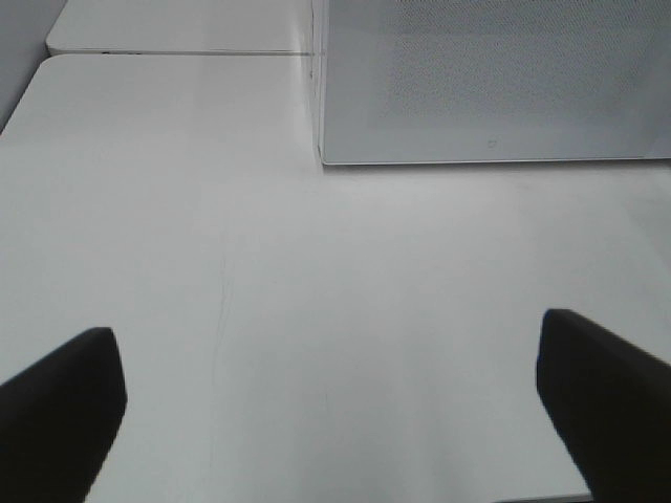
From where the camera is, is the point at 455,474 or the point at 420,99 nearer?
the point at 455,474

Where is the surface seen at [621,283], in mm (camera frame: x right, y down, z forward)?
(252, 48, 458)

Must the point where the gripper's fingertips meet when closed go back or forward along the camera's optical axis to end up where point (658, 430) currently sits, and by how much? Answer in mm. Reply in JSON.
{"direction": "back", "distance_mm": 39}

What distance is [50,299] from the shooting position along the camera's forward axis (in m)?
0.424

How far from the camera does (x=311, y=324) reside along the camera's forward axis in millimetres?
418

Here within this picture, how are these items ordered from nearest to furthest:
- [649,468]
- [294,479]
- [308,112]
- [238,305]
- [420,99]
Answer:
[649,468], [294,479], [238,305], [420,99], [308,112]

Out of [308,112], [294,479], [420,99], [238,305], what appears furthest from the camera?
[308,112]

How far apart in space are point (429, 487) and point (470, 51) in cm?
34.2

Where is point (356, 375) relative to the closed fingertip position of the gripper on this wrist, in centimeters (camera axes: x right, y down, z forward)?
(1.8, 7.9, 26.9)

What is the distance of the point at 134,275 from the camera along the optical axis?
1.454 feet

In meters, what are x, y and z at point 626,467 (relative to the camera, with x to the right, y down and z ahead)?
(0.051, 0.042, 0.091)

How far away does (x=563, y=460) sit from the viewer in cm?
35.6

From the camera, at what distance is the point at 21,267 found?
0.444 meters

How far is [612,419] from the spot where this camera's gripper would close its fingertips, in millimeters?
57

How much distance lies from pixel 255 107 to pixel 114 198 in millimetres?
195

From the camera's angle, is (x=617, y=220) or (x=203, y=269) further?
(x=617, y=220)

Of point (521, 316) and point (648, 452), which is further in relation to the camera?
point (521, 316)

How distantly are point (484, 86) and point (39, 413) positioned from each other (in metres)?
0.457

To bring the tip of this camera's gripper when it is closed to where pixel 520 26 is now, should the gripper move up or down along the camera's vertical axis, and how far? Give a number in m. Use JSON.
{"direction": "up", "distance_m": 0.199}

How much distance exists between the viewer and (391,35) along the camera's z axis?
42.7cm

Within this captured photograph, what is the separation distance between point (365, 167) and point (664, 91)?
0.292m

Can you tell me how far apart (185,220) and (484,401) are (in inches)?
11.91

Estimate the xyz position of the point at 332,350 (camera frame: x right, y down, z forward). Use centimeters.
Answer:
(-0.1, 9.5, 40.3)

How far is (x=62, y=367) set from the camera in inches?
3.83

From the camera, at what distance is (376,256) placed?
46.7cm

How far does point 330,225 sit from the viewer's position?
19.26 inches

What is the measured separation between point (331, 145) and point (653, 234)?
0.319 meters
